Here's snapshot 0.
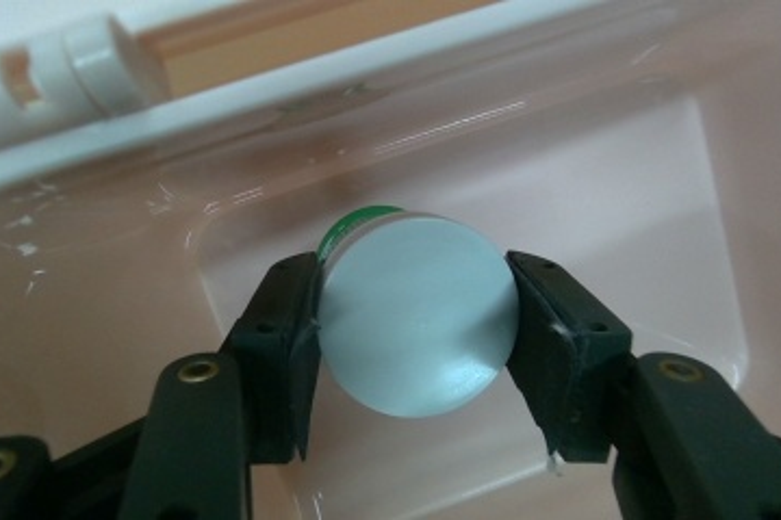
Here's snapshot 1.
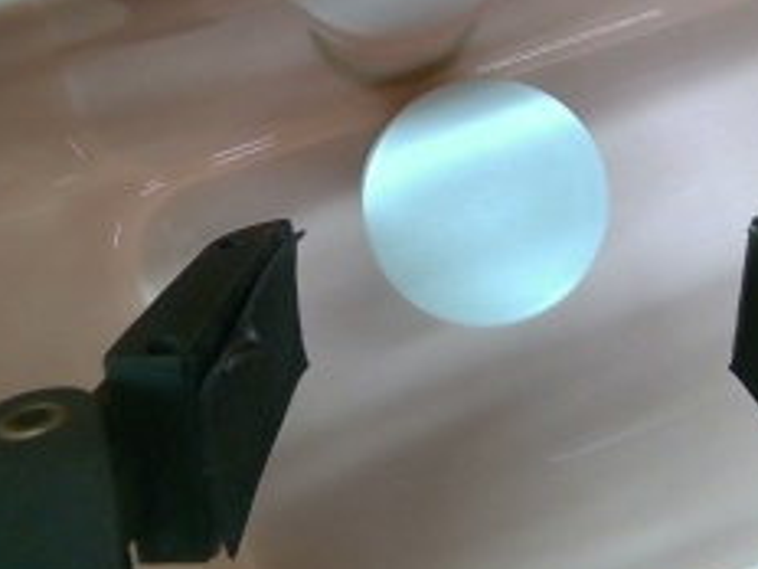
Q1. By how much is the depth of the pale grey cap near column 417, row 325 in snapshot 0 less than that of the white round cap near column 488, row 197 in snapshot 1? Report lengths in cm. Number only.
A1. 2.3

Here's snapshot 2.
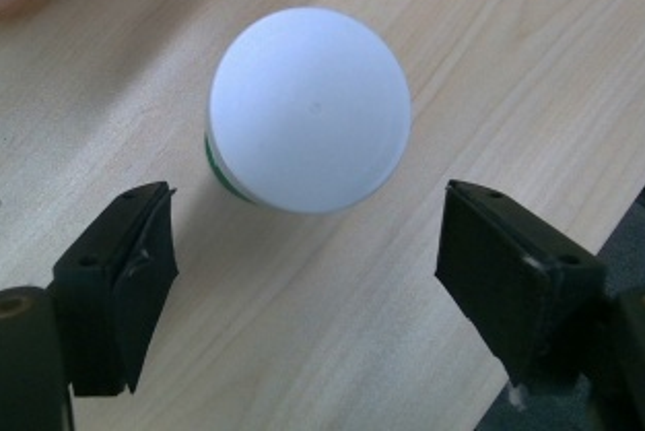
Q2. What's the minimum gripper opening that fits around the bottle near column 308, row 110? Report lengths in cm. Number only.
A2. 4.0

